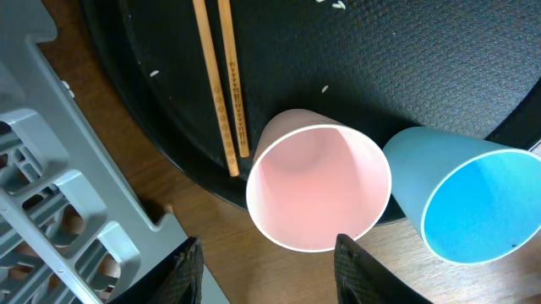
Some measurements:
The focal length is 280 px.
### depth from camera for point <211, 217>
250 millimetres

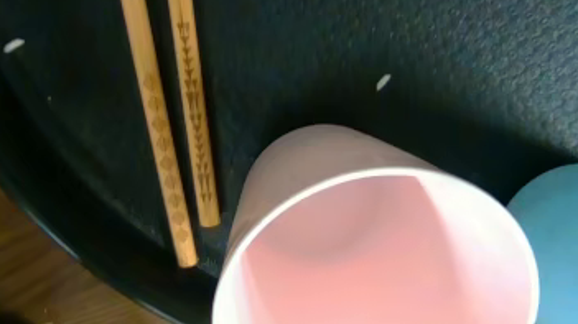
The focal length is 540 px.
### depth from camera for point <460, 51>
193 millimetres

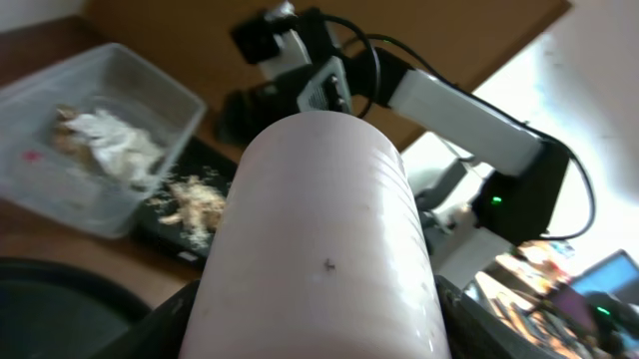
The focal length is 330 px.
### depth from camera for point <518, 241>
398 millimetres

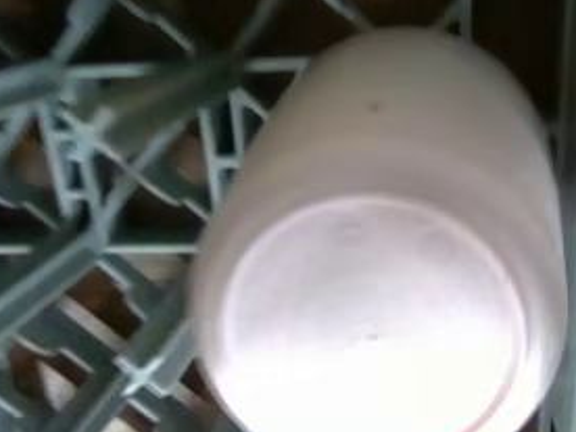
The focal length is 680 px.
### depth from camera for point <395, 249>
91 millimetres

